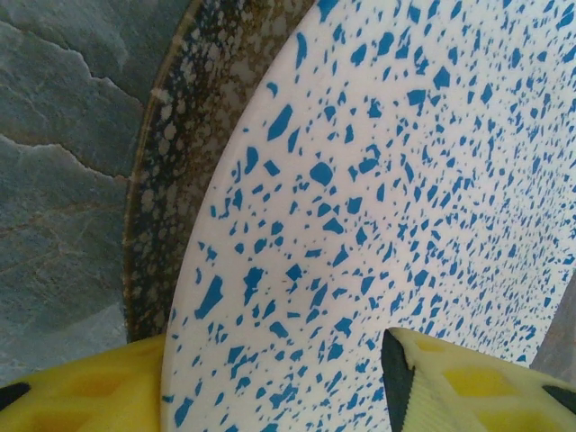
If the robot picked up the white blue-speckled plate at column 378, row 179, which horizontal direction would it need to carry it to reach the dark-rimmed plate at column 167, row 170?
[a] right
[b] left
[b] left
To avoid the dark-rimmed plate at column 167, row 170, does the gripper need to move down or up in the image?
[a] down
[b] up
[a] down
